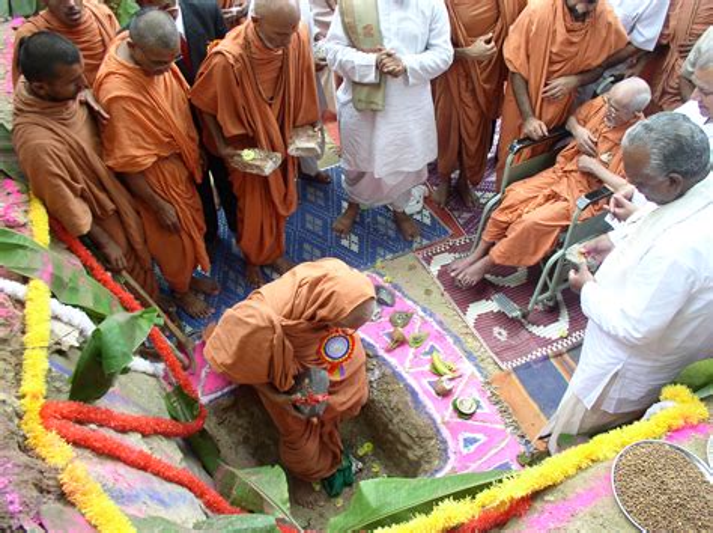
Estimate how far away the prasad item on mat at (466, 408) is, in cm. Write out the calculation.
Endpoints: (452, 406), (479, 406)
True size: about 16.3 cm
Size in the image = 479 - 452 = 27 px
Focal length: about 610 px
Distance from the camera = focal length * true size / size in the image = 610 * 16.3 / 27 = 368.3 cm
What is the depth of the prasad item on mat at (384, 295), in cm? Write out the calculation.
Endpoints: (385, 285), (385, 306)
True size: about 15.7 cm
Size in the image = 306 - 285 = 21 px
Distance from the camera = focal length * true size / size in the image = 610 * 15.7 / 21 = 456.0 cm
